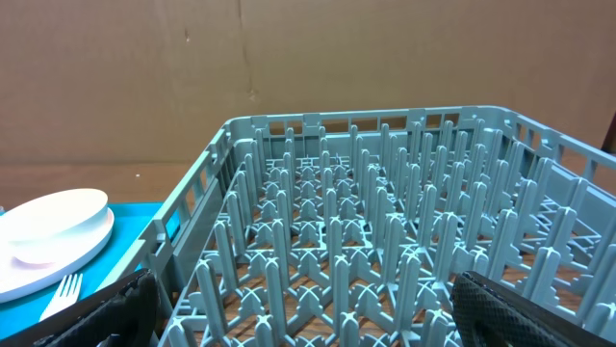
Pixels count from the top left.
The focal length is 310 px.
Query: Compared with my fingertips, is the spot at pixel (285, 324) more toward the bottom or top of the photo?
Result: bottom
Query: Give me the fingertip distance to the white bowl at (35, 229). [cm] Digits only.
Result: 44.1
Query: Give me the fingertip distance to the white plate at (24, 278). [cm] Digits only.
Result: 41.2
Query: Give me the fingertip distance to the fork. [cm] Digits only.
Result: 34.7
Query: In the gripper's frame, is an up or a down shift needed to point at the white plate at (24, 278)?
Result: down
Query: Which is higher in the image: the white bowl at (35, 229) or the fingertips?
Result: the white bowl at (35, 229)
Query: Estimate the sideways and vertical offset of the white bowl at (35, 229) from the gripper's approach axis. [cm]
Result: left: 33.5 / down: 15.2
